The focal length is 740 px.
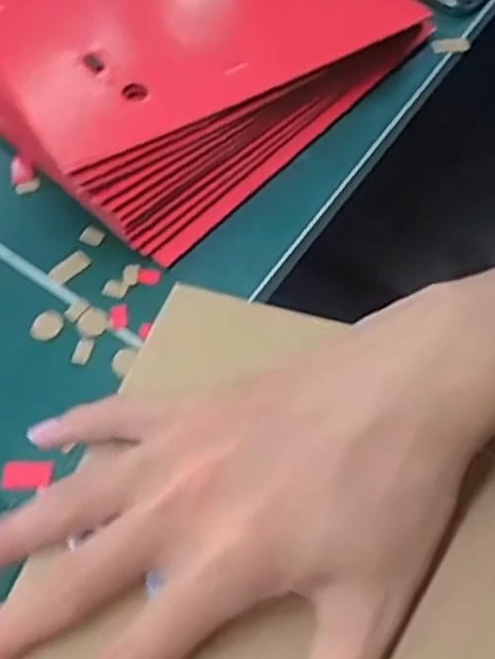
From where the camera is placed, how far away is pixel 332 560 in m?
0.20

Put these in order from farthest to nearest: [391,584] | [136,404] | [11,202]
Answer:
[11,202]
[136,404]
[391,584]

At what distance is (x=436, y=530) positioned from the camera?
21.2 centimetres

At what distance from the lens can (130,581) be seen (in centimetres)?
22.3

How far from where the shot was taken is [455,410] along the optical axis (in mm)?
217

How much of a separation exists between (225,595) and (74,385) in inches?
5.90

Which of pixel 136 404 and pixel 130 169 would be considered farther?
pixel 130 169

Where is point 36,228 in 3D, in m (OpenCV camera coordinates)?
(-0.108, -0.052, 0.368)

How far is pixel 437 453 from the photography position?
215mm

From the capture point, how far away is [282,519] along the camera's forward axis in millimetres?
206

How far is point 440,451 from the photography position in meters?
0.21

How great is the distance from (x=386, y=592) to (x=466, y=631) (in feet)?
0.12

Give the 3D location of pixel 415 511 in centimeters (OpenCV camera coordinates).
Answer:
(4.6, 5.0, 21.1)

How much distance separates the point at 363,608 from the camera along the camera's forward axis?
20.4cm

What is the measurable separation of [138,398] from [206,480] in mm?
57

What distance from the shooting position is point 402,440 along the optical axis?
0.21 metres

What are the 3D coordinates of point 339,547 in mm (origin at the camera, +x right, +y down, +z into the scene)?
(25, 59, 205)

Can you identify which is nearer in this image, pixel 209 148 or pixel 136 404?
pixel 136 404

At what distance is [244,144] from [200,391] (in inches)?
6.47

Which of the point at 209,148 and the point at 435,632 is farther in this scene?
the point at 209,148

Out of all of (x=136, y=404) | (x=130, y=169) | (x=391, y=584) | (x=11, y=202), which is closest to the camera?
(x=391, y=584)

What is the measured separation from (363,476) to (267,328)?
0.09 metres

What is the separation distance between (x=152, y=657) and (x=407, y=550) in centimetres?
7.6
